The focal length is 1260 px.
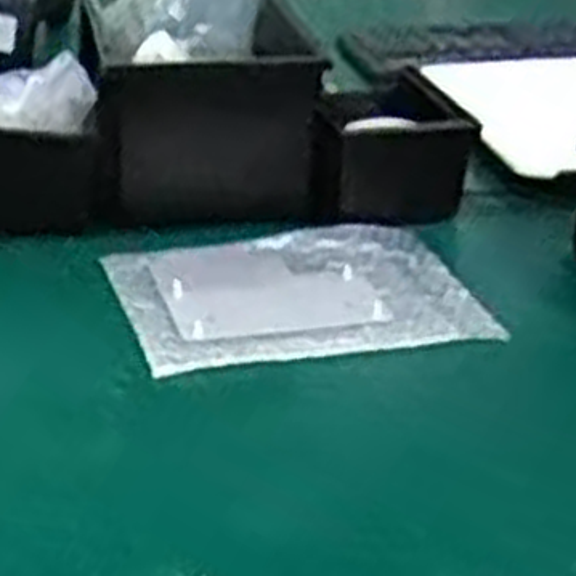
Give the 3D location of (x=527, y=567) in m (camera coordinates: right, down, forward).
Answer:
(0.112, 0.131, 0.588)

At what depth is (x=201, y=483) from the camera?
2.034 ft

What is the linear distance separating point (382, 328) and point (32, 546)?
294 millimetres

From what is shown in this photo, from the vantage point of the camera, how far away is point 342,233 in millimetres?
882

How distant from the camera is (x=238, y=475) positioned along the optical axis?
2.073 feet

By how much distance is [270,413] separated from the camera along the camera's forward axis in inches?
27.40

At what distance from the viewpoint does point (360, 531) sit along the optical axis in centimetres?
59.4

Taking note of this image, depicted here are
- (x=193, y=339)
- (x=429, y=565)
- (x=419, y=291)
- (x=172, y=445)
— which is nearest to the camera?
(x=429, y=565)

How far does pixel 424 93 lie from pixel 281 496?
44.7 centimetres

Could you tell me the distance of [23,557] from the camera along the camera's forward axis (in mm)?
562

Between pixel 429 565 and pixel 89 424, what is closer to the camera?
pixel 429 565

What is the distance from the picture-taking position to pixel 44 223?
0.880m

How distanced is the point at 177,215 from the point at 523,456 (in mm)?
347

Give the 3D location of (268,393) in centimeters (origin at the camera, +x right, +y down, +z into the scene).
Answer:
(-1.1, 6.0, 71.5)

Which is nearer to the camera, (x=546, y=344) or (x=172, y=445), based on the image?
(x=172, y=445)

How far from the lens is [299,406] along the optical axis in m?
0.706

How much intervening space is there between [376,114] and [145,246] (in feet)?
0.700

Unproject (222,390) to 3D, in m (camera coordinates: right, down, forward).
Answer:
(-0.037, 0.058, 0.714)

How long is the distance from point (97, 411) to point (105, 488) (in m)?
0.074

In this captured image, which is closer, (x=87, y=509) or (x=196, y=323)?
(x=87, y=509)

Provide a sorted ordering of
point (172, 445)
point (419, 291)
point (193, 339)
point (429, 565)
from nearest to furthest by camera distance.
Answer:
point (429, 565) → point (172, 445) → point (193, 339) → point (419, 291)

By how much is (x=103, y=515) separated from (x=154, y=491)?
0.029 m

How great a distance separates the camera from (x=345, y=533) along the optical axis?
594mm
